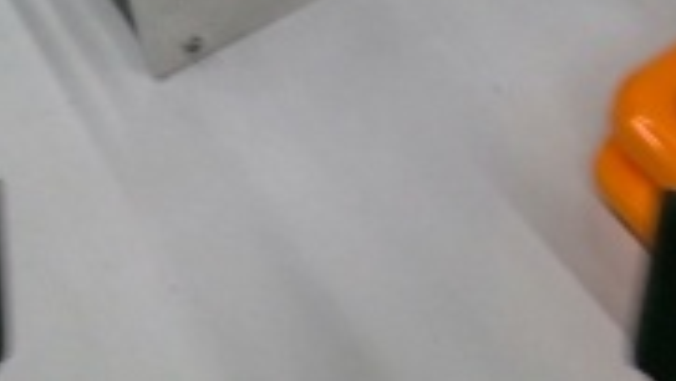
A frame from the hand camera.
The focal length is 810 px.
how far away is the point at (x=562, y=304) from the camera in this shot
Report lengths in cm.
~24.3 cm
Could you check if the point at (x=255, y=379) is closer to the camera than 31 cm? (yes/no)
yes
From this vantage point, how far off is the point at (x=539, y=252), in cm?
~25.1 cm
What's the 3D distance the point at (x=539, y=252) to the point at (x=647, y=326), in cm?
~15.5 cm
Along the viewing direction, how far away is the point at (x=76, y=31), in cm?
~29.2 cm
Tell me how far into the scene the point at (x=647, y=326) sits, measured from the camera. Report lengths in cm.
~9.8 cm
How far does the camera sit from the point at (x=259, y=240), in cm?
~25.2 cm
